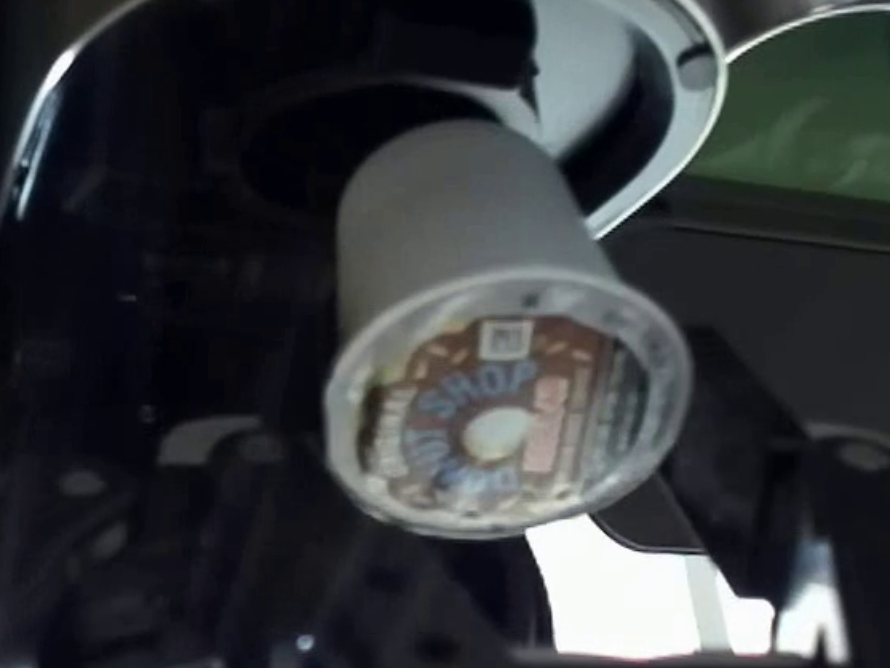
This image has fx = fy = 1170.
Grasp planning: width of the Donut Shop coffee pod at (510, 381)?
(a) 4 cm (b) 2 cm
a
